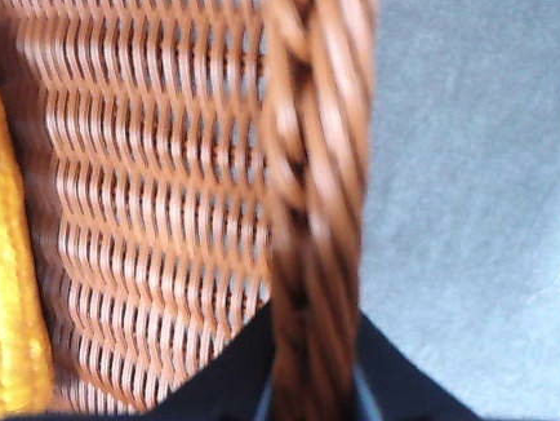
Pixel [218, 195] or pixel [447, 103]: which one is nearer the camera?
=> Pixel [218, 195].
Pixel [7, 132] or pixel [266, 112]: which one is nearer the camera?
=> Pixel [266, 112].
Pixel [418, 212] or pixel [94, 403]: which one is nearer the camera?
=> Pixel [94, 403].
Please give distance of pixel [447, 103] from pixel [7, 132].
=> 0.192 m.
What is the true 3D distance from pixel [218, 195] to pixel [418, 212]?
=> 0.150 m.
